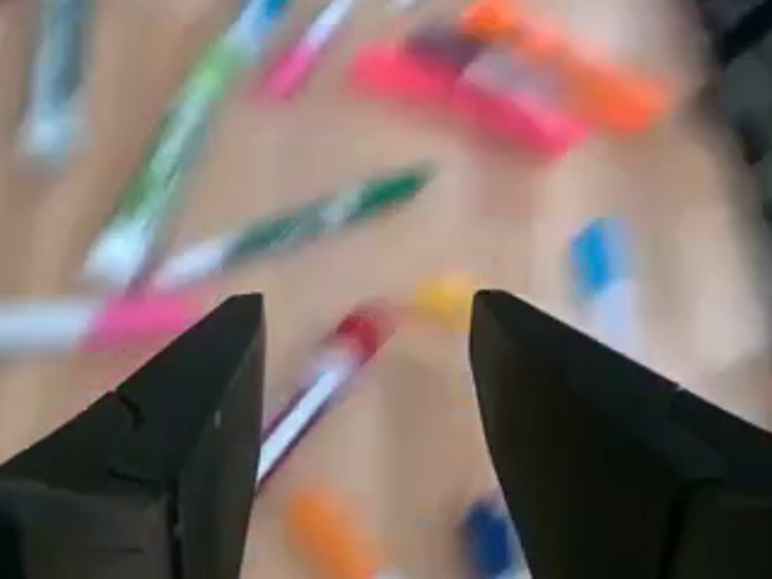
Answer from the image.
- Should the jaws be shifted right to match up with the orange-capped marker at 618,95? (Y/N)
- Y
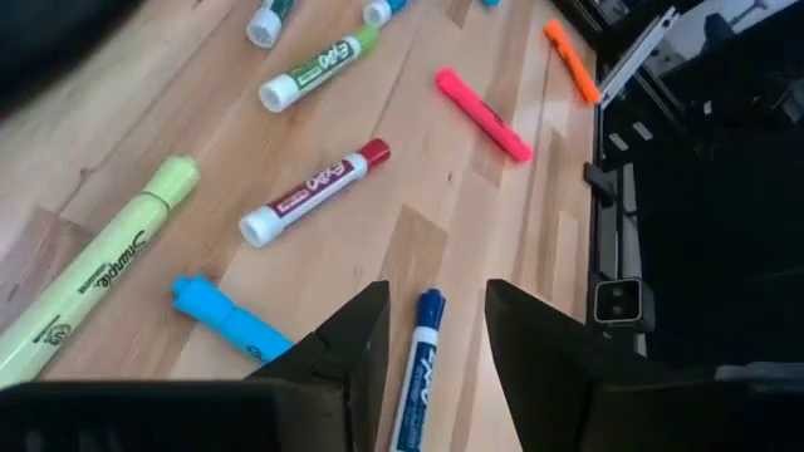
- Should the jaws be shifted right to match up with the blue marker at 202,301? (Y/N)
- N
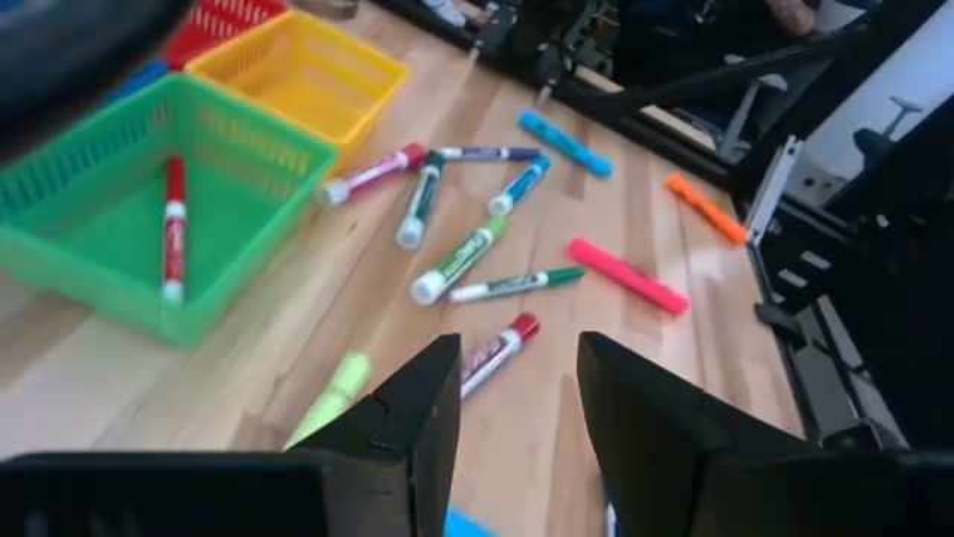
- Should the jaws be shifted right to match up with the red cap at 525,325? (Y/N)
- Y
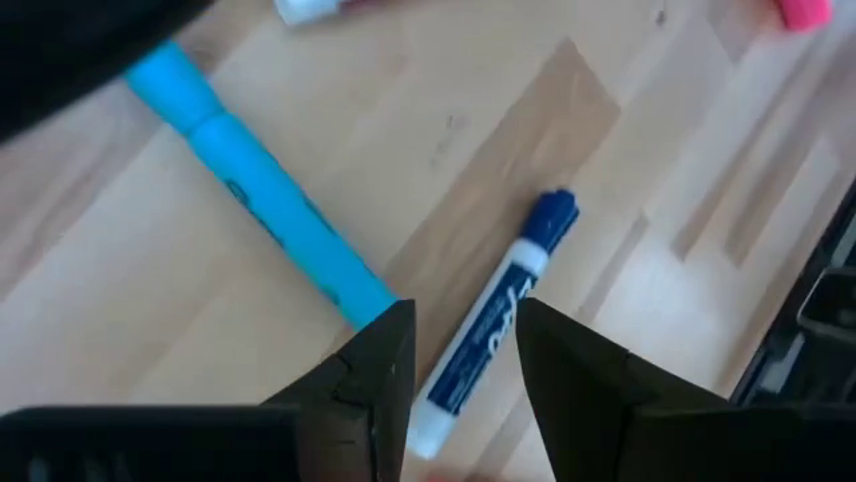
- Should the jaws be shifted right to match up with the light-blue plastic marker at 167,82? (Y/N)
- N
